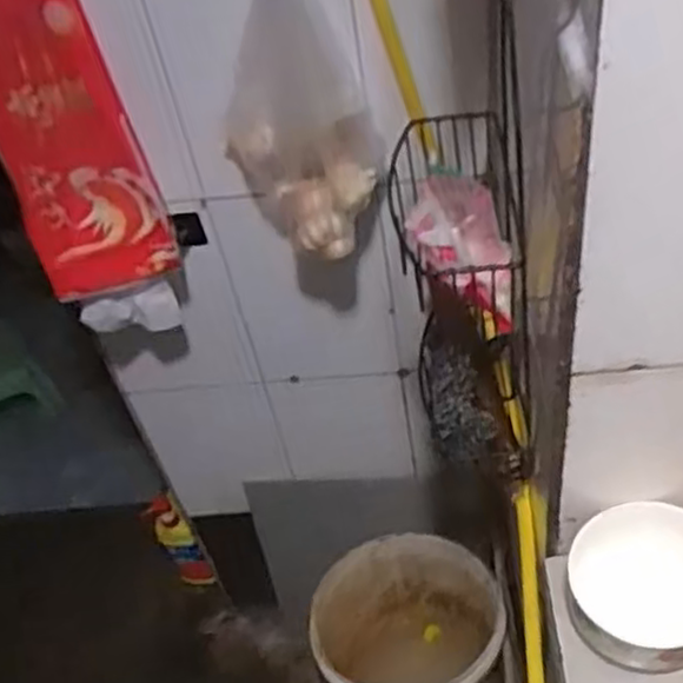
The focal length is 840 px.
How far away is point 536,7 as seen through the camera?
670mm

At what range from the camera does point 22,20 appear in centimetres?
85.8

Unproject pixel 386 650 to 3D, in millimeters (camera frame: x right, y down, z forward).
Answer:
(79, 555, 1454)

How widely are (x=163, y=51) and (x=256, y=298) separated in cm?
32.2

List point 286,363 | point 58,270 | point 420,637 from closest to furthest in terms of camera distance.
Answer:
1. point 58,270
2. point 286,363
3. point 420,637

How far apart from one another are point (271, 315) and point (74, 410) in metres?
1.20

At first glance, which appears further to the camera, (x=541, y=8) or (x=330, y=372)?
(x=330, y=372)

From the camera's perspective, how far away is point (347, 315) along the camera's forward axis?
45.23 inches

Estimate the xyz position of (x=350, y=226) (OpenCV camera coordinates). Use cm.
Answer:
(1.3, -11.4, 90.8)

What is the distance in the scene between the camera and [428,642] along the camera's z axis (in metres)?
1.44

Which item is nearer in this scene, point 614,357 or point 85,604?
point 614,357

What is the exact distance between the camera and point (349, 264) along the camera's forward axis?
1086 mm

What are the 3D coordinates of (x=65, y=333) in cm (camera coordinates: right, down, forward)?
(-67.1, -0.4, 222.8)

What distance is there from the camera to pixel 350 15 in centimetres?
98.3

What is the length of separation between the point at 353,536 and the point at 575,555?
0.81m

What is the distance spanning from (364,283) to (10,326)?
1.33 m

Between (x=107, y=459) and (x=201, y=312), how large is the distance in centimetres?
110.1

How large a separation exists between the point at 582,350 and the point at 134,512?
4.560ft

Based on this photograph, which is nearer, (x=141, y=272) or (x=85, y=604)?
(x=141, y=272)

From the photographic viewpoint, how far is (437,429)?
2.754 ft

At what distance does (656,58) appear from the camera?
480 millimetres

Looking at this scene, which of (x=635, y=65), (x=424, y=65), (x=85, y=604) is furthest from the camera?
(x=85, y=604)

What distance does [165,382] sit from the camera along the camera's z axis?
1228 mm
